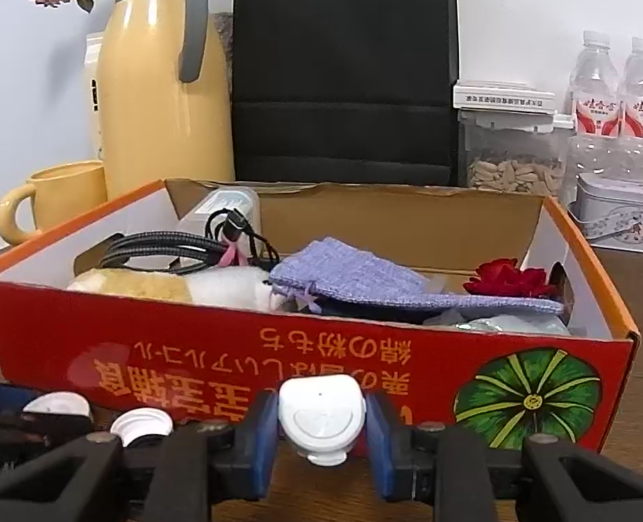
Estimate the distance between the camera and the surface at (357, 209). 408 millimeters
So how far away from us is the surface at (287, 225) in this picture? 429 millimeters
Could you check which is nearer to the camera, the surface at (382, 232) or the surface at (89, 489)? the surface at (89, 489)
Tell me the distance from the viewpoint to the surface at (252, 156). 595 millimeters
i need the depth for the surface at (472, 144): 497 millimeters
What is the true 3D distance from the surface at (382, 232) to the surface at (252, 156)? 248 millimeters
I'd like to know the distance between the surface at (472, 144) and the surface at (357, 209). 170 millimeters
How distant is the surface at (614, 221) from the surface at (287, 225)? 320 millimeters
